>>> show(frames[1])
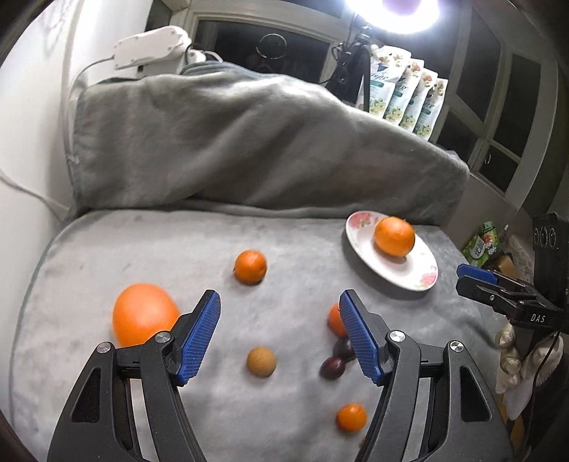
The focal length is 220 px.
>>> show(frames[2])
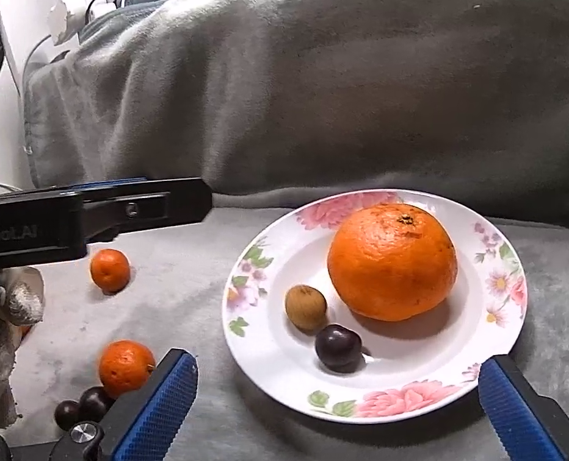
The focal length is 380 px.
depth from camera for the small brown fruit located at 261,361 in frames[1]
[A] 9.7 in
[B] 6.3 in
[B] 6.3 in
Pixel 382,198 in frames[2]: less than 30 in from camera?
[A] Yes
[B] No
[A] Yes
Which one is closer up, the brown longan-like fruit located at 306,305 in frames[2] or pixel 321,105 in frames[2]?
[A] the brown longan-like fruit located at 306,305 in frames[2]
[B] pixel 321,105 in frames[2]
[A] the brown longan-like fruit located at 306,305 in frames[2]
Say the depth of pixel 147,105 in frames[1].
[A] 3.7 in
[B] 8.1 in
[B] 8.1 in
